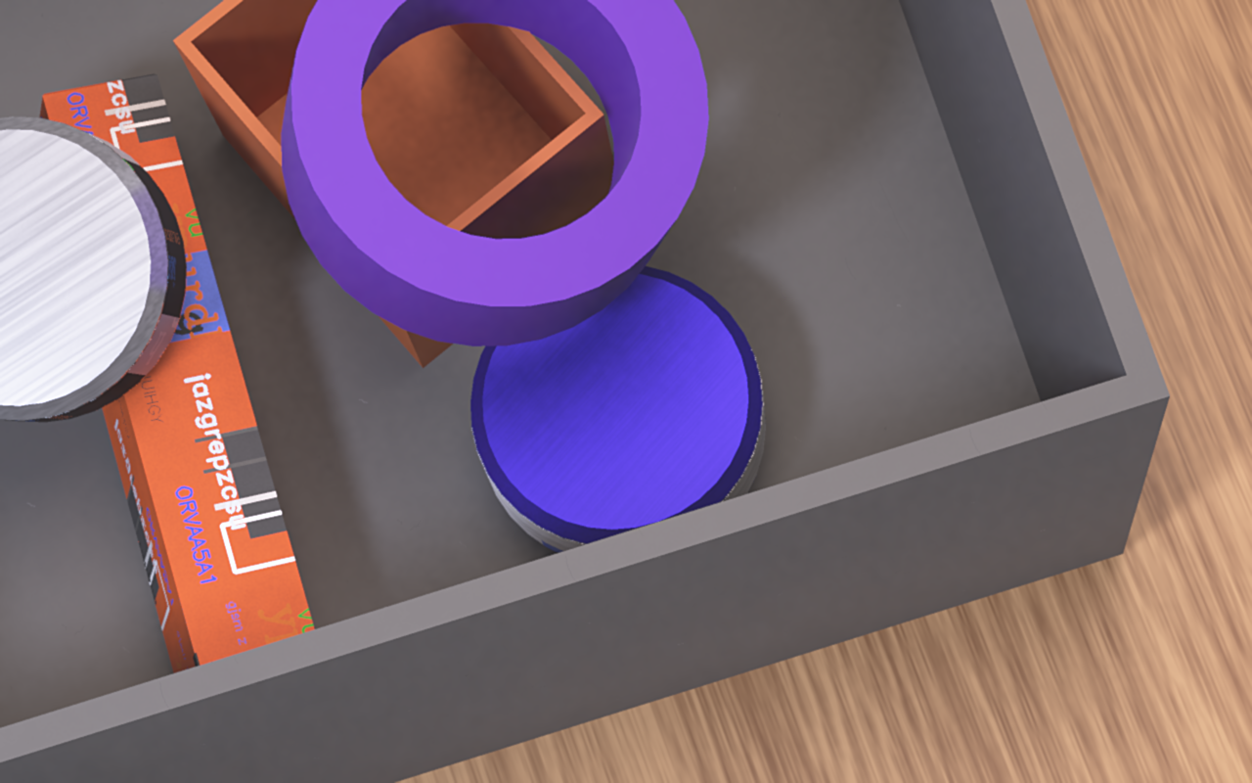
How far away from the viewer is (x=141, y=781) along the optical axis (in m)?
0.913

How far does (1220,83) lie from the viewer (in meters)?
1.054

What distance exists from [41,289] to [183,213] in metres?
0.067

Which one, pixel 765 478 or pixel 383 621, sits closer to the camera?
pixel 383 621

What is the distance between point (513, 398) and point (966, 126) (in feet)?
0.502

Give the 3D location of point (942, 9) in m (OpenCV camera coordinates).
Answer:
(0.089, -0.108, 0.977)

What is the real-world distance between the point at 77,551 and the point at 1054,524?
29.4 cm

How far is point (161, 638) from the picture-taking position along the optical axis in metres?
1.026

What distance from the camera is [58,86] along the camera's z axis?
1.077 metres

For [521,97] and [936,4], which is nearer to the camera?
[936,4]

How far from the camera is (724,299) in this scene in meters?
1.043

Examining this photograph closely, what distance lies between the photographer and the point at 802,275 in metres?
1.043

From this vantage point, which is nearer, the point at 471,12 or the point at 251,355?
the point at 471,12

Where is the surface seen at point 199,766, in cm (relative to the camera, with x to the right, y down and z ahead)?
(-11.3, 9.9, 91.7)

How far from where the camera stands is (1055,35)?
106.2cm

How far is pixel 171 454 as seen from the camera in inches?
39.00

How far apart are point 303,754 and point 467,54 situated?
24.2cm
